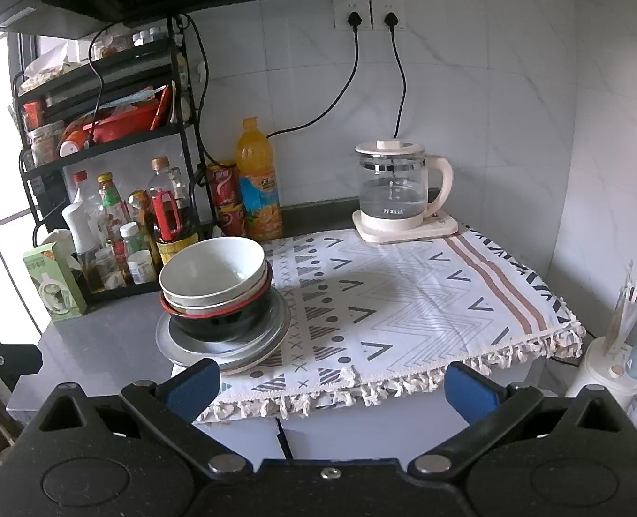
How far away from the viewer does the plates seen at 246,349 sit (mm)? Format: JSON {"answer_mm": 453}
Compare the depth of the black bowl seen at 223,323 and the utensil holder seen at 623,325. Which is farther? Format: JSON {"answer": "utensil holder"}
How much distance separates the camera from the pale bowl seen at 212,264 (mm)? Format: JSON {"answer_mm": 544}
At what distance from the camera does the point at 433,244 appear (mm)? Format: JSON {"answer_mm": 740}
At what distance from the camera does the point at 56,322 appear (mm)? Format: JSON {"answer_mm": 623}
Camera-to-point at 93,132 range (mm)? Format: JSON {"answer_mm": 540}
How far from the utensil holder seen at 623,325 is the black bowl seen at 223,323 (mm)? Format: JSON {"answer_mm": 930}
is the point at 347,288 behind the point at 265,325 depth-wise
Format: JSON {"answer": true}
